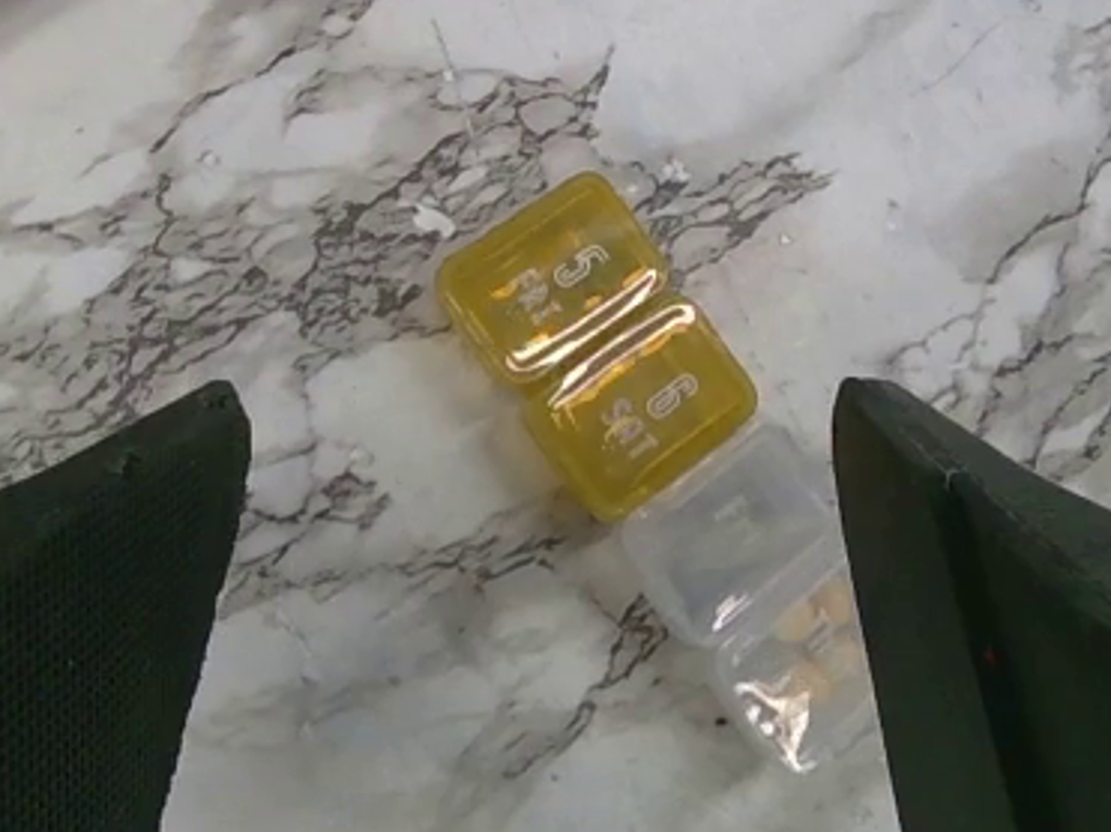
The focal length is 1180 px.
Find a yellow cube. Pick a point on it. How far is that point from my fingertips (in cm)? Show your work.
Where the fingertips would meet: at (540, 407), depth ≈ 14.9 cm
Yellow cube: at (570, 261), depth ≈ 22.2 cm
Ahead = object depth - fingertip depth = 22.2 - 14.9 = 7.3 cm
Right of the fingertips ≈ 0.2 cm
Down from the fingertips ≈ -1.8 cm
Straight-line distance = √(ahead² + right² + down²) = √(7.3² + 0.2² + (-1.8)²) = 7.5 cm
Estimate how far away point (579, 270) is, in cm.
22.2
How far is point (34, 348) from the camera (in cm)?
21.6
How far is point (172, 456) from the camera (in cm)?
12.0
